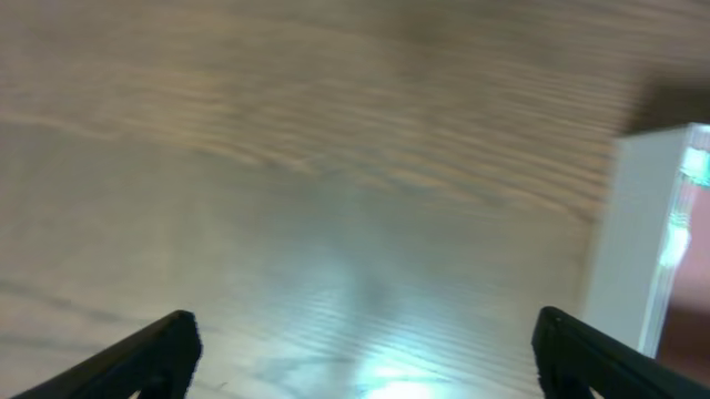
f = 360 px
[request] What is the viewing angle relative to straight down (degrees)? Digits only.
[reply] 7
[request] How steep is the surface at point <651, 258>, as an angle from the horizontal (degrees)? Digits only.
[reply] 87
